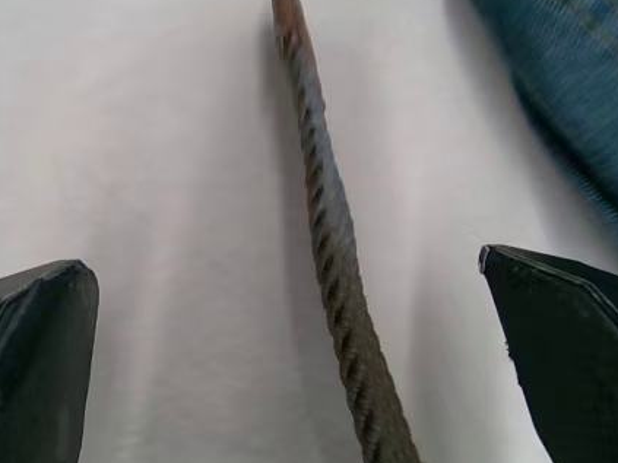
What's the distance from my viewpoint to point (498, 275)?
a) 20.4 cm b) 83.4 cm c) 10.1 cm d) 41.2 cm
c
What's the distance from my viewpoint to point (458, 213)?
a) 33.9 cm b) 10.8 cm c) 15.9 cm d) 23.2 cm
c
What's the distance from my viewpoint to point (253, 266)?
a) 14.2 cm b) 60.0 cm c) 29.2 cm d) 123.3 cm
a
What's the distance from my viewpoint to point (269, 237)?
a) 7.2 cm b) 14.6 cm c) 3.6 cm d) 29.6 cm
b
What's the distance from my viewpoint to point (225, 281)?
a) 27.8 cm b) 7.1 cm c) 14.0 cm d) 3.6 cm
c
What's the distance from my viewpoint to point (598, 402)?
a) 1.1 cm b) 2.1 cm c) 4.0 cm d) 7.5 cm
d
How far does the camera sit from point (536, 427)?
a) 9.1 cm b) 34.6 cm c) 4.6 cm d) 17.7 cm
a
